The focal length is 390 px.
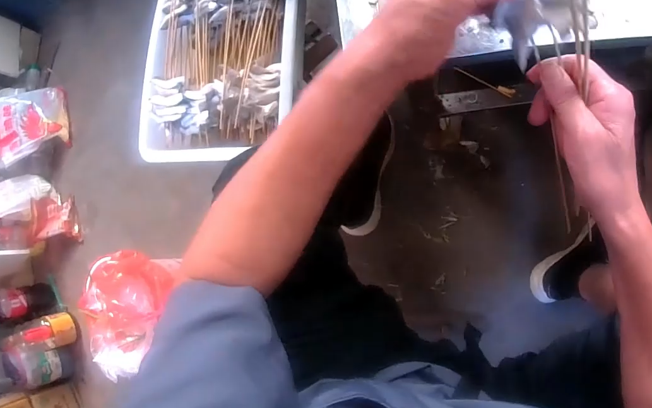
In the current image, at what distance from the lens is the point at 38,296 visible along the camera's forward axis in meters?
1.04

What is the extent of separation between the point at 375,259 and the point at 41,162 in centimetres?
114.3

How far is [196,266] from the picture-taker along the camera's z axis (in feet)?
0.94

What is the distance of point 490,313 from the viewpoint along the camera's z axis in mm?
724

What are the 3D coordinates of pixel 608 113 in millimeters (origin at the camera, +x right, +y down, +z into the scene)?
(187, -56, 202)

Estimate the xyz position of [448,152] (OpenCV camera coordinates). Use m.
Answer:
(0.251, -0.103, 0.763)

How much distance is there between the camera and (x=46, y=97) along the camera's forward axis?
3.365 feet

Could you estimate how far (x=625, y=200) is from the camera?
202 millimetres

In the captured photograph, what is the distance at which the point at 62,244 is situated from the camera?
1061mm

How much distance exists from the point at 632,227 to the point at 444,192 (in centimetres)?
57.1

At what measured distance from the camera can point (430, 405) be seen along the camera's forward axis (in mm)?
304

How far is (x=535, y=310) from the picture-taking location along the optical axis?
2.244ft

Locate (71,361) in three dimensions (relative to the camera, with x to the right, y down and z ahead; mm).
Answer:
(-913, 580, 1083)

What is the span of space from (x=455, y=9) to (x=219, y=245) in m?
0.23

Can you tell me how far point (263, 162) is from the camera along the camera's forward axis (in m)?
0.27
